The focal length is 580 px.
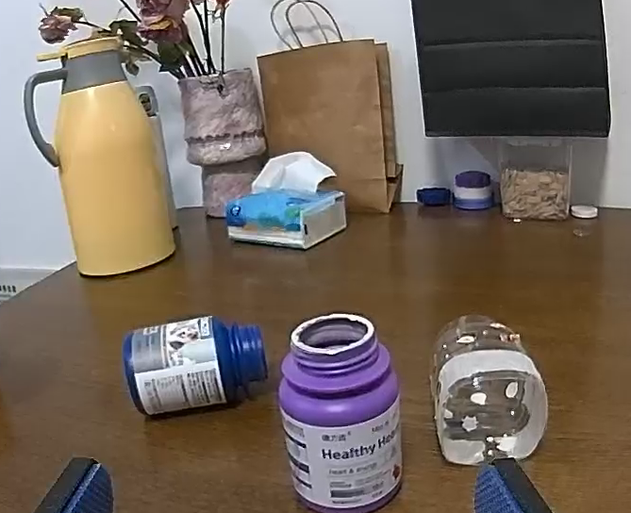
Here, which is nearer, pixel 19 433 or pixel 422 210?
pixel 19 433

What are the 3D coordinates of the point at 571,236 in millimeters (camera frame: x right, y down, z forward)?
(311, -29, 660)

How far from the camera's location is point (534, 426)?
29.4 cm

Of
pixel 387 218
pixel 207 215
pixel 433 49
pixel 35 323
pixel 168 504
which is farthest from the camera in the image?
pixel 207 215

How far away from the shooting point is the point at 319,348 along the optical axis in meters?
0.280

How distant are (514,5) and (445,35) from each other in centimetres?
9.9

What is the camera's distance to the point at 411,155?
0.876m

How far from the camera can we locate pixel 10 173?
4.069 feet

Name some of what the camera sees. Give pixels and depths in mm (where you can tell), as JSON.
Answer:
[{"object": "clear bottle", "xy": [488, 395]}, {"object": "purple bottle", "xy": [341, 418], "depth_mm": 259}, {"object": "blue bottle", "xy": [192, 366], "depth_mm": 370}]

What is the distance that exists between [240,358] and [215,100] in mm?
565

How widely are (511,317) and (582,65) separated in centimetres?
35.0

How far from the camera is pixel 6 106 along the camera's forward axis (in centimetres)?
117.8

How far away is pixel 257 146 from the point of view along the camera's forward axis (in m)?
0.891

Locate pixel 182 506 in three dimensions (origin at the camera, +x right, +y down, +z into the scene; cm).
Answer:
(-7.5, 14.1, 30.1)

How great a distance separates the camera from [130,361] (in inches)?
14.51

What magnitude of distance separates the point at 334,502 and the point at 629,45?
73.0 centimetres

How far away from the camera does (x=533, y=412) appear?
291 millimetres

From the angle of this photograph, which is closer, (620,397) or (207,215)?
(620,397)
